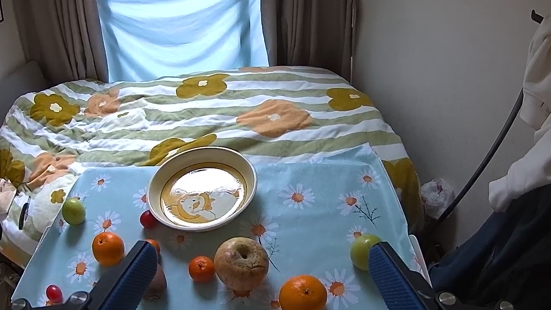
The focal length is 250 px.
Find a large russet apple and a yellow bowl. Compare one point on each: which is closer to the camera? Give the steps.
Large russet apple: pixel (241, 260), depth ≈ 29.5 cm
Yellow bowl: pixel (202, 188), depth ≈ 46.0 cm
Comparison: 29.5 < 46.0
Closer: large russet apple
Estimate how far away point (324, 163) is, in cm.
51.3
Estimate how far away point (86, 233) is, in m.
0.387
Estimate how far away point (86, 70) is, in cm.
130.9
